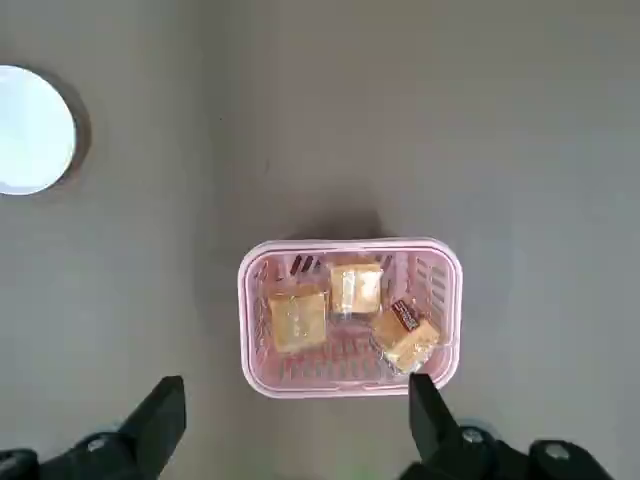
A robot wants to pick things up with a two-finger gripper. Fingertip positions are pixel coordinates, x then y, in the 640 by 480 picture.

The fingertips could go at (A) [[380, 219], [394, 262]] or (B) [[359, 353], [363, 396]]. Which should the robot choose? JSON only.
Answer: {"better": "B", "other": "off_balance"}

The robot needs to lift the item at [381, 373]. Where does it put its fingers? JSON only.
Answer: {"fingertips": [[374, 259], [401, 222]]}

